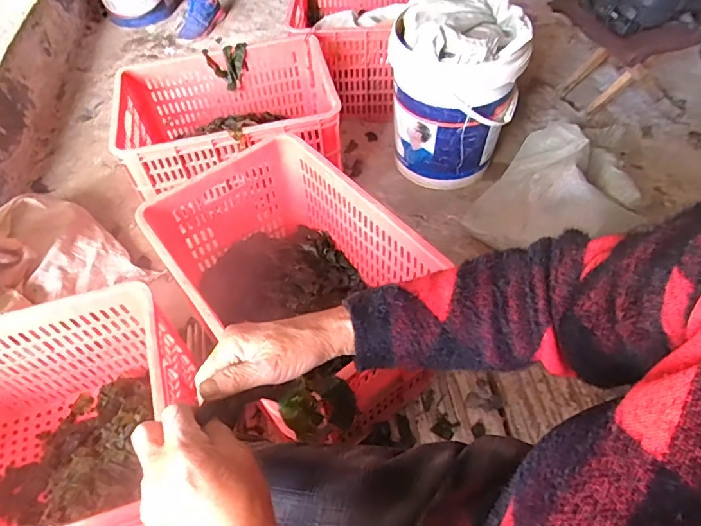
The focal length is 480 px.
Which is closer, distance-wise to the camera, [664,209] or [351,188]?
[351,188]

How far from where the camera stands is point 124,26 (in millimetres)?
2124

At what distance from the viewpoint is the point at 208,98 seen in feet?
4.649

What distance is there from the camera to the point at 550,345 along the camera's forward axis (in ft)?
1.368

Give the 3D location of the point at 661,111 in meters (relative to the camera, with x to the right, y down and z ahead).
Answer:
(0.969, -0.470, 1.569)

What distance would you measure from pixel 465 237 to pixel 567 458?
104.1 centimetres

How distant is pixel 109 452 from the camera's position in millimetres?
764

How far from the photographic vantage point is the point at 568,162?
1128 millimetres

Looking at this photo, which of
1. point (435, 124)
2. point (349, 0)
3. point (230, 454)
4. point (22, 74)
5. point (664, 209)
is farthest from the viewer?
point (349, 0)

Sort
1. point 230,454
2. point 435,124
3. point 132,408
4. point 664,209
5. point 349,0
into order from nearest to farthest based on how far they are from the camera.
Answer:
1. point 230,454
2. point 132,408
3. point 435,124
4. point 664,209
5. point 349,0

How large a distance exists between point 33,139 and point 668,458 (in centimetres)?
185.9

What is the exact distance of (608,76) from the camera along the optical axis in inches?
67.81

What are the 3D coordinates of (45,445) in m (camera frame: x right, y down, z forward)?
(-0.582, 0.349, 0.886)

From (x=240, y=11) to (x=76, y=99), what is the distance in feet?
2.704

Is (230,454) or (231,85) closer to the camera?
(230,454)

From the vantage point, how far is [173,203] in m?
0.936

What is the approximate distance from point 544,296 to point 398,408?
1.892ft

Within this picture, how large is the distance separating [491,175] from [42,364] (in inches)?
47.12

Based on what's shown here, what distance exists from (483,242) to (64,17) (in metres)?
1.874

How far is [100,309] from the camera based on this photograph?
30.90 inches

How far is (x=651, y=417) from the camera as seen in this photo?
0.230m

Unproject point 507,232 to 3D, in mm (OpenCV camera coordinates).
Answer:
(387, -73, 1216)

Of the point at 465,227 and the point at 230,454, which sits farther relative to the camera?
the point at 465,227
